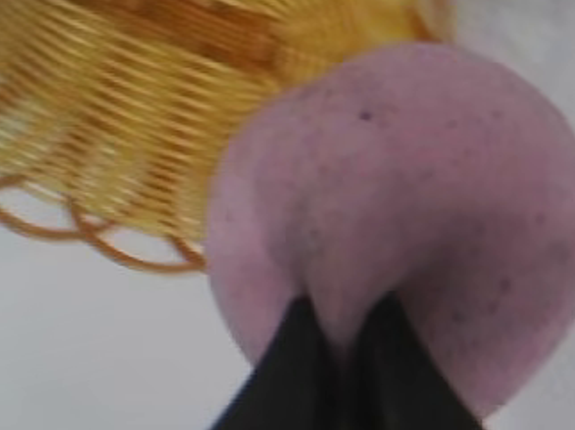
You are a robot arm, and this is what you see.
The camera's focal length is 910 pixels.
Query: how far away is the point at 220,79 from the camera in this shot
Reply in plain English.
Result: It's 10.4 inches away.
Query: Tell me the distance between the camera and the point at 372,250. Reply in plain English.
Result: Close to 4.6 inches.
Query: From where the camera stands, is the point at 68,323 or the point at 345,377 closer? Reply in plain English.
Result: the point at 345,377
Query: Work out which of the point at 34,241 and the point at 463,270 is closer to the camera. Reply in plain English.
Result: Looks like the point at 463,270.
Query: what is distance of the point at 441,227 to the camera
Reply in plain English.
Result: I'd say 4.7 inches.
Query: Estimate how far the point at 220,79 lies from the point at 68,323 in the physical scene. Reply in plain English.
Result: Close to 4.2 inches.
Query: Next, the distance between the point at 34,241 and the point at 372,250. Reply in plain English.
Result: Roughly 8.5 inches in a straight line.
